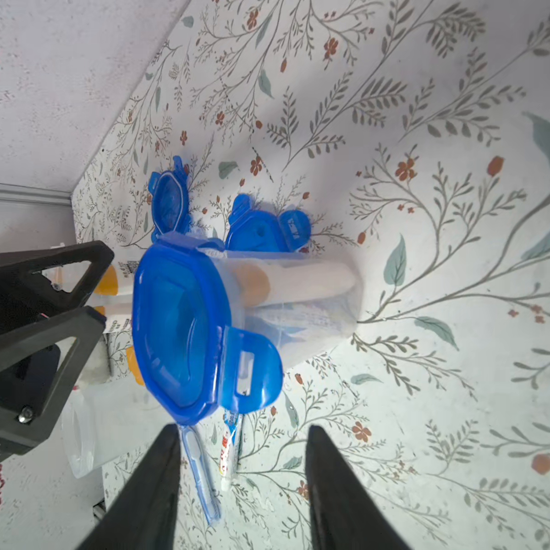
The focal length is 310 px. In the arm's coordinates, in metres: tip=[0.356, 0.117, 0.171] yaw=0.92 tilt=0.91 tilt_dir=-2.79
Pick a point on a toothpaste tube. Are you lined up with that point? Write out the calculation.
Toothpaste tube: pixel (232, 436)
Spot straight below the gripper: (425, 348)
Gap right in the image ~ -0.187 m
Gap up in the image ~ -0.127 m
Image right, in the arm's axes = (cos(yaw), sin(yaw)) = (cos(0.92), sin(0.92)) = (0.606, 0.796)
Image up, in the arm's axes = (-sin(yaw), cos(yaw)) = (-0.796, 0.606)
Move = gap right * image right + gap up * image up = -0.187 * (0.606, 0.796) + (-0.127) * (-0.796, 0.606) = (-0.012, -0.226) m
New position = tip + move = (0.356, 0.117) + (-0.012, -0.226) = (0.344, -0.109) m
Length of the move = sqrt((-0.012)**2 + (-0.226)**2) = 0.226 m
Lined up (within 0.02 m)? 0.226 >= 0.02, so no
